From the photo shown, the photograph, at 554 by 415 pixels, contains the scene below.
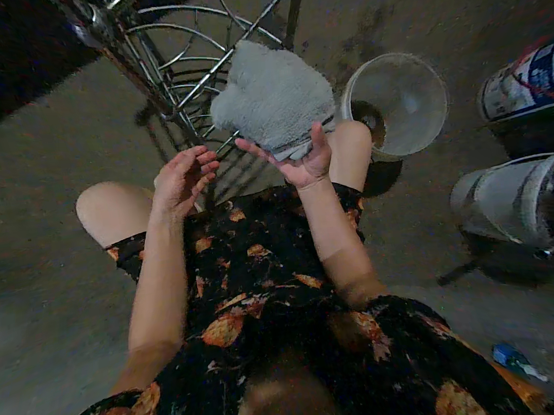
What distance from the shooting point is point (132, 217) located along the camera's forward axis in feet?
1.765

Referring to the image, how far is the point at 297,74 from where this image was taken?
0.319m

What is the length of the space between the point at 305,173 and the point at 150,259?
0.287 metres

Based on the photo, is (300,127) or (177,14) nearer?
(300,127)

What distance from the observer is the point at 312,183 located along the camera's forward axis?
405 mm

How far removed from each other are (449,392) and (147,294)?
37.7 centimetres

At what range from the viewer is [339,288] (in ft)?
1.343

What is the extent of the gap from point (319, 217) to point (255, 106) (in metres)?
0.211

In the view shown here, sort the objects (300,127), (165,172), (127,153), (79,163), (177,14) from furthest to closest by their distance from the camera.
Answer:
(177,14) > (127,153) > (79,163) > (165,172) > (300,127)

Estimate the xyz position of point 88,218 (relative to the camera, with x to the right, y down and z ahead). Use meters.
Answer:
(-0.369, 0.021, 0.469)

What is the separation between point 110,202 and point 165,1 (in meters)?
0.537

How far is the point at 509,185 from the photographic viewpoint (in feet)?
1.451

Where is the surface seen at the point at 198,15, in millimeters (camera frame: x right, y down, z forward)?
(-217, -531, 660)

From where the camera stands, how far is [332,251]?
1.384ft

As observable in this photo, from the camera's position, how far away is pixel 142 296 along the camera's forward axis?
0.364 metres

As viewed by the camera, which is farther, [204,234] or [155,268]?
[204,234]

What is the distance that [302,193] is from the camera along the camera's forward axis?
1.392ft

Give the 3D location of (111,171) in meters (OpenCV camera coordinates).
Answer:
(-0.353, -0.077, 0.511)

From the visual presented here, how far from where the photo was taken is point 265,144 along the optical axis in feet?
1.198

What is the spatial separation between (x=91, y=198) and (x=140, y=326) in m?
0.289

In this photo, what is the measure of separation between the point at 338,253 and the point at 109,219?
469mm

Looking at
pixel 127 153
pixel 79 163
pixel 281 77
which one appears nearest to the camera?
pixel 281 77

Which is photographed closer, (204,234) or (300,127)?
(300,127)
